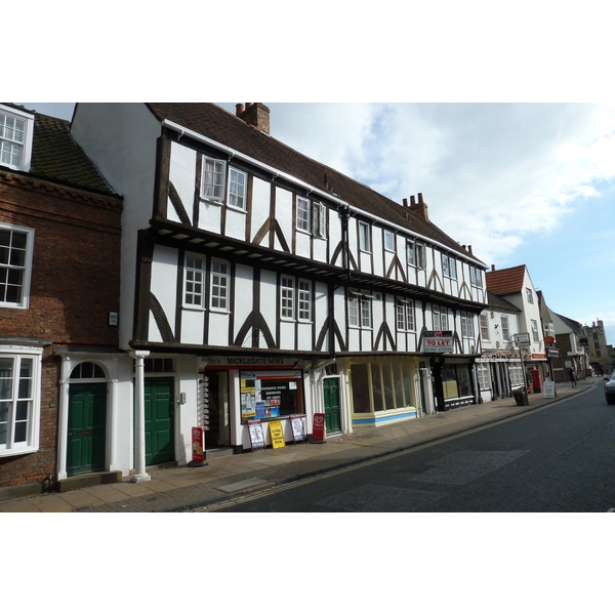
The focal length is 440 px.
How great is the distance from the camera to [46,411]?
388 inches

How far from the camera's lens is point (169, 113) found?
12.6 meters

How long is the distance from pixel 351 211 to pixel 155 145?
843 cm

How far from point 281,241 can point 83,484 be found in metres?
8.74

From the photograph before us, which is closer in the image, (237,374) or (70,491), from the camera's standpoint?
(70,491)

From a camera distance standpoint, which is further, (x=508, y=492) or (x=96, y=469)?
(x=96, y=469)

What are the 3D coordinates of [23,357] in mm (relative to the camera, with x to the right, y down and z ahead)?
(-6223, 1088, 9562)

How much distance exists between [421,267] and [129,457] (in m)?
16.2

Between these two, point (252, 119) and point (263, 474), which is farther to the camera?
point (252, 119)

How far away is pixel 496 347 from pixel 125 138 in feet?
89.9

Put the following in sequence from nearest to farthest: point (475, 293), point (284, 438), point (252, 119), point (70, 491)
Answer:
point (70, 491), point (284, 438), point (252, 119), point (475, 293)

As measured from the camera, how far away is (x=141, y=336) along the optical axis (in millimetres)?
10852

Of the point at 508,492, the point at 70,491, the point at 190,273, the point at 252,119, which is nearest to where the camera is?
the point at 508,492

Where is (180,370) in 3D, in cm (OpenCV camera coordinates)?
(-356, 177, 1230)

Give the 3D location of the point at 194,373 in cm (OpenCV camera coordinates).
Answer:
(-326, 191, 1259)

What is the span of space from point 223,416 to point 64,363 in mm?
5194

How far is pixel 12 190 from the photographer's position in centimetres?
1007

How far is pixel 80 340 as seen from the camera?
35.0 feet

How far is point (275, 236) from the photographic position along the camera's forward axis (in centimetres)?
1425

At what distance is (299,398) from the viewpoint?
1598 cm

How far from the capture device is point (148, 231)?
1116 centimetres

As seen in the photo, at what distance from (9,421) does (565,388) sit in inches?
1661

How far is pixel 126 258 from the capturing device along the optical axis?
1173 centimetres
